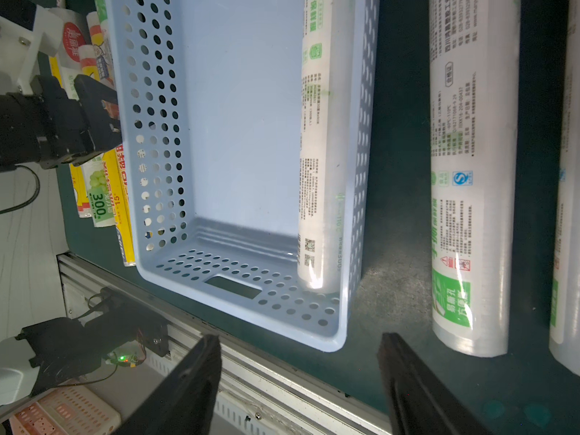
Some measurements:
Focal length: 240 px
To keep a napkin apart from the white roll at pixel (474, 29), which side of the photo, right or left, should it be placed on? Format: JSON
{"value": "left"}

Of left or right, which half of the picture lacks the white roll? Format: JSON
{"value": "left"}

